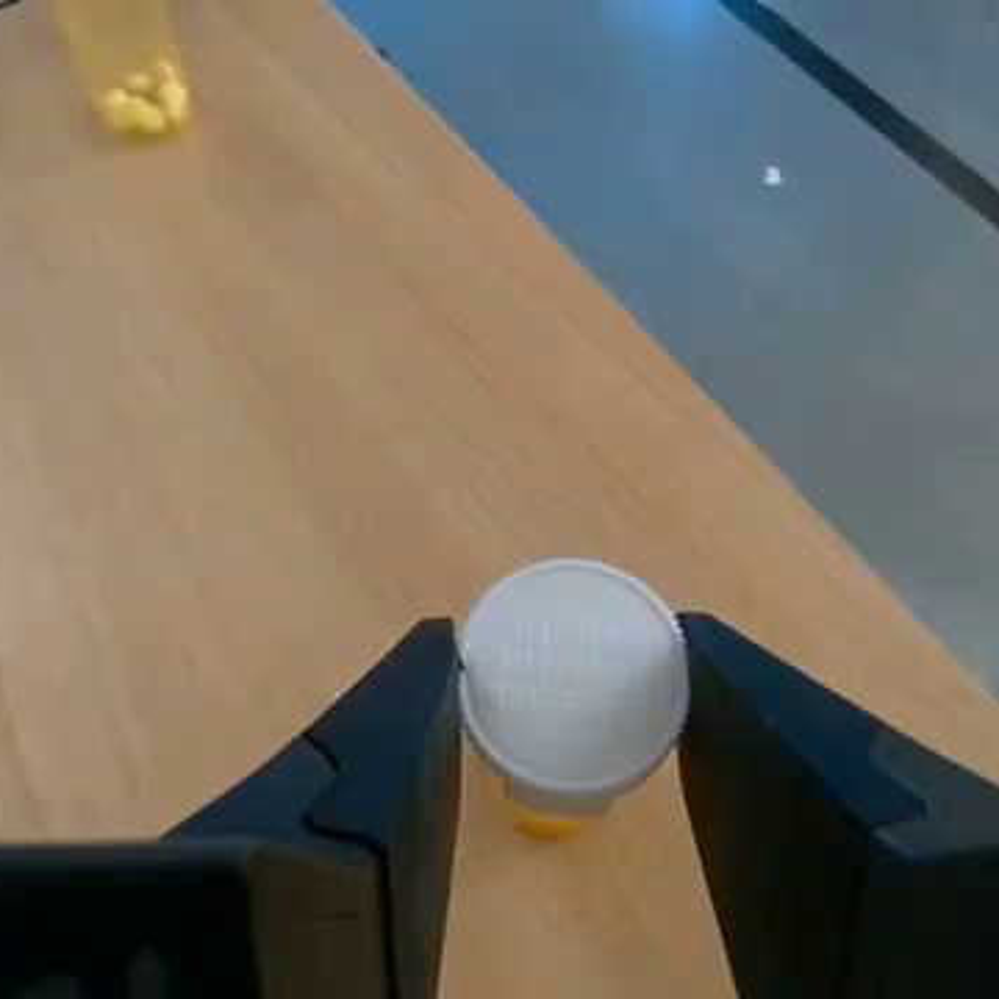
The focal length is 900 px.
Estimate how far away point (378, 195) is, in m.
0.21
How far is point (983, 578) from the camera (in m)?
1.26
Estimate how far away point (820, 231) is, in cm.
154.0
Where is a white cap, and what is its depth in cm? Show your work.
Position in the image: (575, 684)
Opposite edges: (574, 561), (574, 814)
Size in the image = 814 - 561 = 253 px
True size ≈ 2.7 cm
Distance from the camera = focal length × true size / size in the image = 900 × 2.7 / 253 = 9.6 cm
